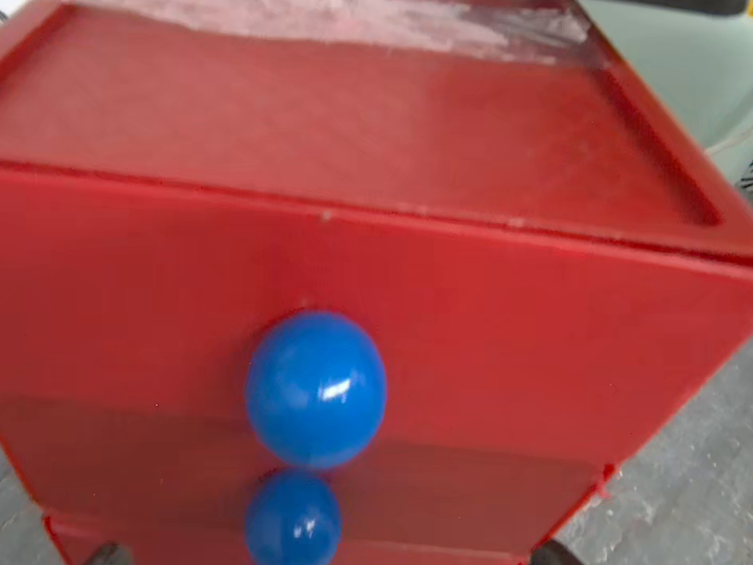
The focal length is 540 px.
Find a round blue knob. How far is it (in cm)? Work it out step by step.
Position in the image: (318, 370)
Opposite edges: (246, 390), (386, 390)
Size in the image = 386 - 246 = 140 px
True size ≈ 2.9 cm
Depth = focal length * true size / size in the image = 540 * 2.9 / 140 = 11.2 cm
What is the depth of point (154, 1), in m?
0.157
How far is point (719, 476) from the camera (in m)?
0.332
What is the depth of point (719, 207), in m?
0.114
